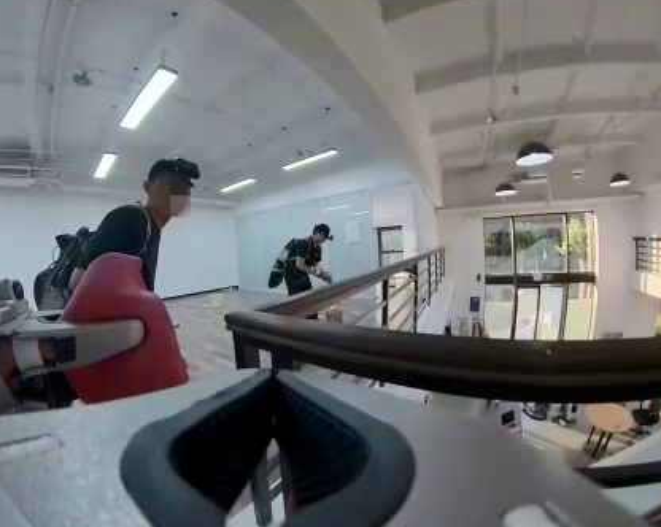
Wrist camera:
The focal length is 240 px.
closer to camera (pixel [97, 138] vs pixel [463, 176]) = Pixel [97, 138]
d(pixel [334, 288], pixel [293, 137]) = 4.61 metres
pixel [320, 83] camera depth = 3.10 metres
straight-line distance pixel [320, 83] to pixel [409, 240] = 4.89 metres
